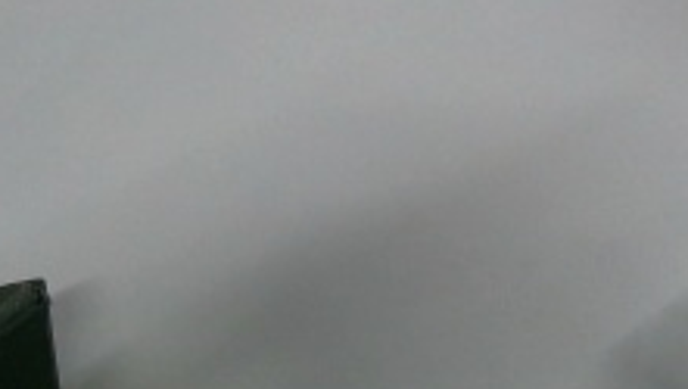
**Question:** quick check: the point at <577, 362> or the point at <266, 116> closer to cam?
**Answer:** the point at <577, 362>

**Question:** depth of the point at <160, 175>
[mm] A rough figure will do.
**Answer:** around 131 mm

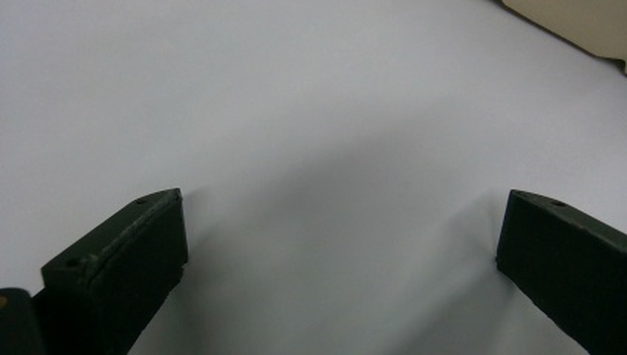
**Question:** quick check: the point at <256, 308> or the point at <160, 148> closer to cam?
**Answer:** the point at <256, 308>

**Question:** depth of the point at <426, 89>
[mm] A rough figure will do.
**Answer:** around 134 mm

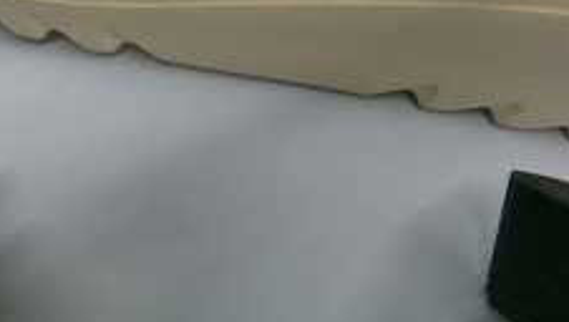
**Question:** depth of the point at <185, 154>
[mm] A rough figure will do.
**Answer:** around 123 mm

